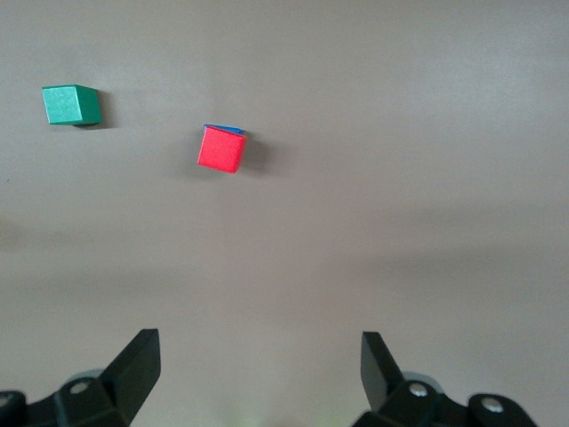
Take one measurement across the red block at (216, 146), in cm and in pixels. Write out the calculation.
True span ≈ 5.7 cm
Opposite edges: (201, 144), (243, 152)
Span in pixels = √((243 − 201)² + (152 − 144)²) = 43 px
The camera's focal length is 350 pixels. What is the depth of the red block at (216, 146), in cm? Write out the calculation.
Distance from the camera = focal length × true span / span in pixels = 350 × 5.7 / 43 = 46.4 cm
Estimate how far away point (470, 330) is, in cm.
59.5
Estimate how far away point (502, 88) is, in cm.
50.6
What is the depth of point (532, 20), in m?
0.48
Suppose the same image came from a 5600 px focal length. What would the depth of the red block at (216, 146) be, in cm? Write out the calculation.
Distance from the camera = focal length × true span / span in pixels = 5600 × 5.7 / 43 = 742.3 cm
